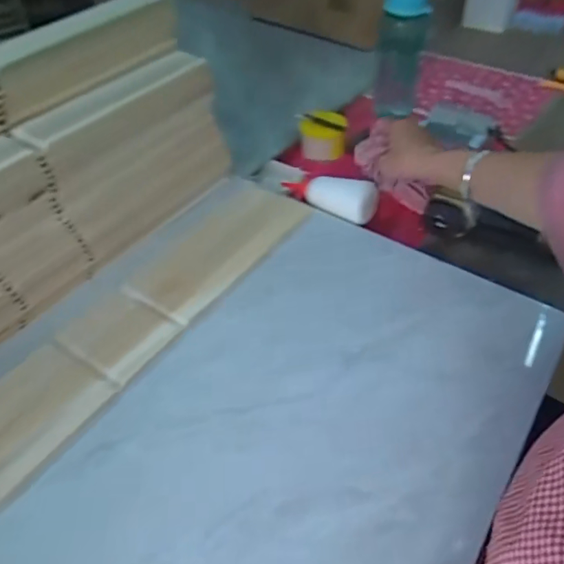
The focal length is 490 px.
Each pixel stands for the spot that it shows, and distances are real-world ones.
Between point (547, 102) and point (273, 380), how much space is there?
840 millimetres

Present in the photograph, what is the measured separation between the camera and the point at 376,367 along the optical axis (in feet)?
1.78

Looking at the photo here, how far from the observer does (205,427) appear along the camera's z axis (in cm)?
49.7

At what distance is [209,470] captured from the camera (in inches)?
18.41

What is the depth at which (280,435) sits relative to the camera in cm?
49.3

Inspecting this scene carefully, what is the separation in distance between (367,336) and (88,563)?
0.35m

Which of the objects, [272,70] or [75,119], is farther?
[272,70]

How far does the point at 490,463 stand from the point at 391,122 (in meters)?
0.46

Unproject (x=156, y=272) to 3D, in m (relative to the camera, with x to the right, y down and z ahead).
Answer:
(-0.160, -0.013, 0.626)

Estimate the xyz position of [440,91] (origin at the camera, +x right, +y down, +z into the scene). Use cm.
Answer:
(33.2, -39.8, 102.8)

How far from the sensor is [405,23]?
824 mm

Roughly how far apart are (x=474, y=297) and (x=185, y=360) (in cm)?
35.9

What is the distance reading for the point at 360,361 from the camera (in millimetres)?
549

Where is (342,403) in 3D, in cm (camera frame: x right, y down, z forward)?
(6.4, 12.7, 51.6)

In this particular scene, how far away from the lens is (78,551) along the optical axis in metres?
0.42

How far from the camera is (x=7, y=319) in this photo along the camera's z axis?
0.56m

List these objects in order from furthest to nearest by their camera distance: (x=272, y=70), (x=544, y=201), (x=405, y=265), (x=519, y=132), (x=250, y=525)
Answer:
(x=272, y=70), (x=519, y=132), (x=405, y=265), (x=544, y=201), (x=250, y=525)

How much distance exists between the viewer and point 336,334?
1.890ft

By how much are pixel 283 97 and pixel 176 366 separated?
2.775 ft

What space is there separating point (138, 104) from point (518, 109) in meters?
0.76

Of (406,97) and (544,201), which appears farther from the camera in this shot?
(406,97)

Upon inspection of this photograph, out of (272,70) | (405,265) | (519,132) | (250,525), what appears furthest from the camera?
(272,70)

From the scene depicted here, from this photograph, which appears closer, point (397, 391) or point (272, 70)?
point (397, 391)
